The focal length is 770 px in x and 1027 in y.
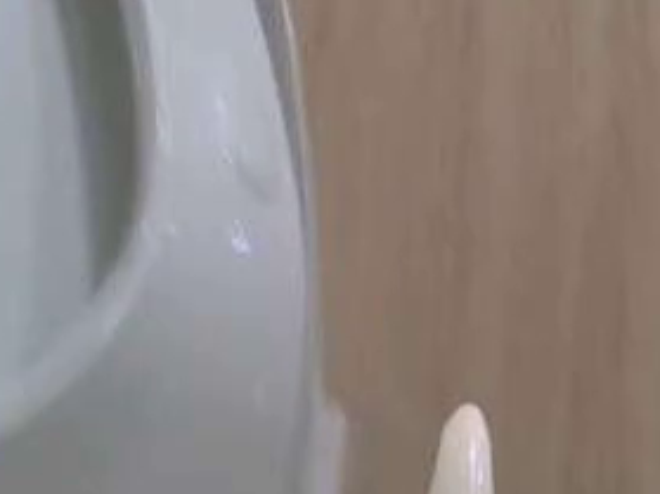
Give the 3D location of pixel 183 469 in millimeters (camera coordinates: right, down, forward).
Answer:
(-58, 67, 312)

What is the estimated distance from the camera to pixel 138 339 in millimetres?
304

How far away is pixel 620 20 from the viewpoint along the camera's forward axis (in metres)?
0.595

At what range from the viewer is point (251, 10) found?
16.06 inches

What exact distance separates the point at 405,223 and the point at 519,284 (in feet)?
0.452

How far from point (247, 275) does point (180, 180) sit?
0.135 ft

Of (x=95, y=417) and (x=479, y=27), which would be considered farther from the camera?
(x=479, y=27)

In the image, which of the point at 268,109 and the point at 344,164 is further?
the point at 344,164

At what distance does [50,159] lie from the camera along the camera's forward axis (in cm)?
33.4

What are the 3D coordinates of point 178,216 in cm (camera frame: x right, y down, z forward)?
(-6.2, -0.9, 33.2)

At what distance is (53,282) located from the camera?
0.311 metres

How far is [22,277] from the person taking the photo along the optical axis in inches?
12.25

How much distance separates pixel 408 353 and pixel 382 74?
0.730 ft

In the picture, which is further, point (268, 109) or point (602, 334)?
point (602, 334)

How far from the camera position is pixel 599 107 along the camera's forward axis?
1.933 ft

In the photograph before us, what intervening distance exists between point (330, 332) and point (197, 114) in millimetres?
392

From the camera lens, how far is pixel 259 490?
33.6cm

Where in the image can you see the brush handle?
[462, 490]
